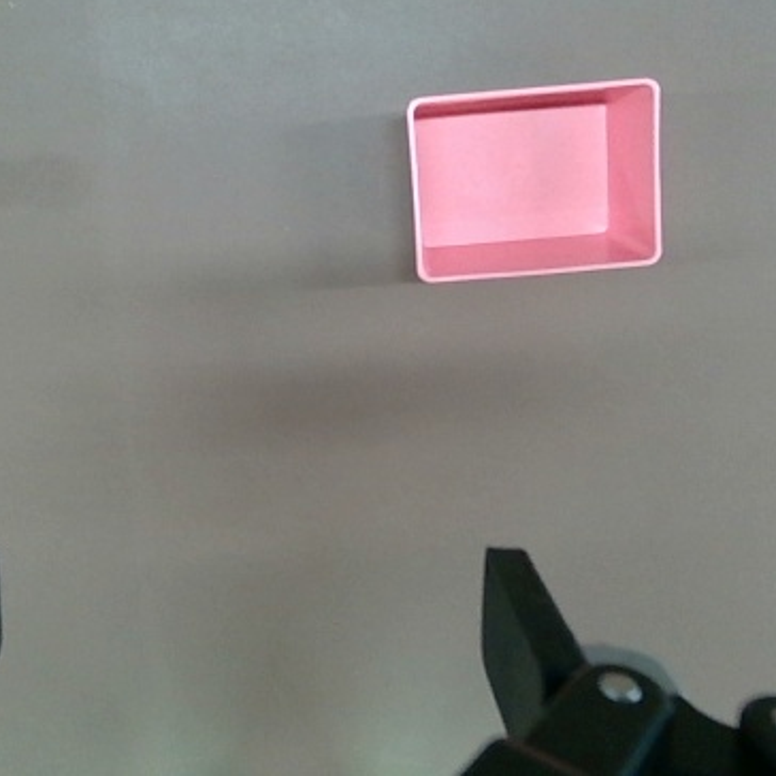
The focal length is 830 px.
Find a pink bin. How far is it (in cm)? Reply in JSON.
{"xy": [534, 180], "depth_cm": 54.7}
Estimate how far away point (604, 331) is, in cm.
56.6
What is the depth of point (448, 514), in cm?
59.4
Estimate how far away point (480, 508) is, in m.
0.593
